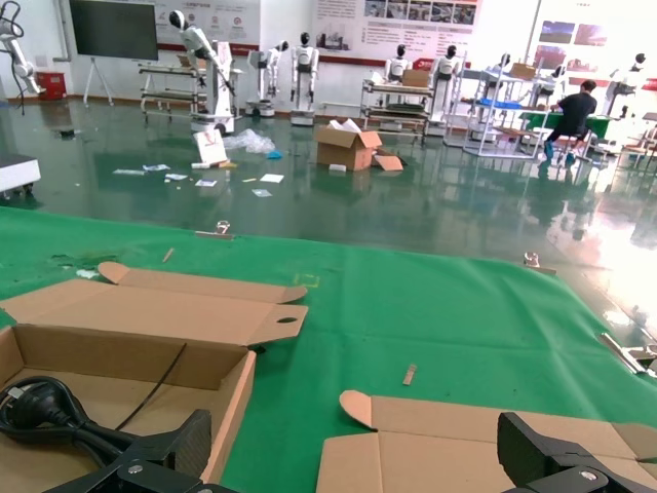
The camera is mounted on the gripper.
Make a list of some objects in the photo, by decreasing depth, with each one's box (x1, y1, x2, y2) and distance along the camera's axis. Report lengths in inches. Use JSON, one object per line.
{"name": "white humanoid robot", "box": [245, 41, 288, 117], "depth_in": 229.5}
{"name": "white humanoid robot", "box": [291, 32, 319, 126], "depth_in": 222.7}
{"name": "red box", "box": [36, 72, 67, 101], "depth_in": 219.8}
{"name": "white humanoid robot", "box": [384, 44, 412, 84], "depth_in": 218.3}
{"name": "black display screen", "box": [70, 0, 158, 61], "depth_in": 216.5}
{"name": "white humanoid robot", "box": [429, 45, 460, 125], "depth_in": 213.3}
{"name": "white humanoid robot", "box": [169, 10, 235, 134], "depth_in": 195.0}
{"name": "white humanoid robot", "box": [603, 53, 646, 118], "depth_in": 191.6}
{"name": "clear plastic bag", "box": [223, 129, 275, 154], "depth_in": 181.5}
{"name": "open cardboard box", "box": [315, 126, 382, 172], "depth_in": 156.1}
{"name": "open cardboard box", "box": [0, 263, 307, 493], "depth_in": 15.2}
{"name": "open cardboard box", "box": [316, 390, 657, 493], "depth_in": 13.7}
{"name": "black power cable", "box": [0, 344, 187, 467], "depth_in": 12.4}

